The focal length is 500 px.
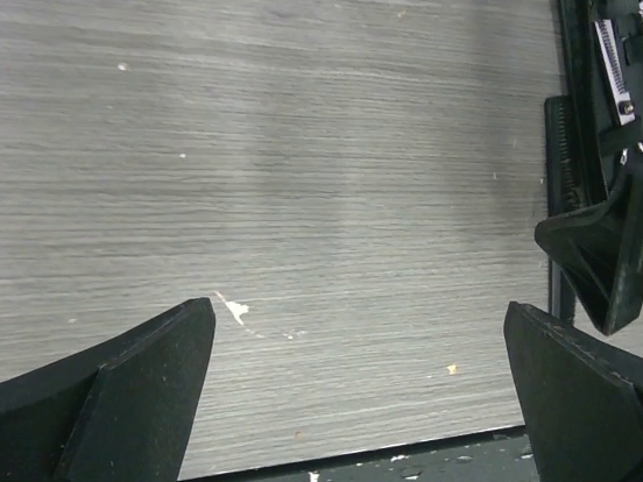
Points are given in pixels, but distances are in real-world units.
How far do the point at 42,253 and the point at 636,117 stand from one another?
343 mm

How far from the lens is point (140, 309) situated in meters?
0.259

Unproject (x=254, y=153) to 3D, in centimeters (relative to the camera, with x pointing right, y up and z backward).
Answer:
(-3.3, 4.4, -25.6)

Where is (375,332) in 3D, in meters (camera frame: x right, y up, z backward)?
(0.033, -0.054, -0.296)

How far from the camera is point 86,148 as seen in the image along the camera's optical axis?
237mm

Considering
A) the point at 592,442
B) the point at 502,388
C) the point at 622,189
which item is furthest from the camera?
the point at 502,388

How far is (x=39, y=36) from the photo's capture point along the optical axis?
22.3cm

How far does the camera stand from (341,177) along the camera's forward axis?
270mm

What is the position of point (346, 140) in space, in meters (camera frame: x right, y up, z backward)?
(0.014, 0.053, -0.266)

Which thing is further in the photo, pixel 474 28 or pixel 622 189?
pixel 474 28

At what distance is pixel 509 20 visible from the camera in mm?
274

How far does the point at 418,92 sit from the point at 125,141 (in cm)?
15.0

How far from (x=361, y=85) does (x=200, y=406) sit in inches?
7.57

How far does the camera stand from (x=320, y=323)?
286 millimetres

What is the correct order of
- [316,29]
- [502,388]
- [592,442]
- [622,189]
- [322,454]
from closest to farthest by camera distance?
[592,442], [622,189], [316,29], [322,454], [502,388]

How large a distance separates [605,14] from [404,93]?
5.07 inches

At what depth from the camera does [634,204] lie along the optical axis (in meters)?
0.186

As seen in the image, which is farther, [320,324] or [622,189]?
[320,324]

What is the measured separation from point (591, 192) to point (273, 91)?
0.675 ft

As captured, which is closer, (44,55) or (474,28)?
(44,55)

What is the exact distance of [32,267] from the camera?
0.242 metres

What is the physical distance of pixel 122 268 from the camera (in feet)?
0.827

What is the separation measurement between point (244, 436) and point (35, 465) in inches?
9.08
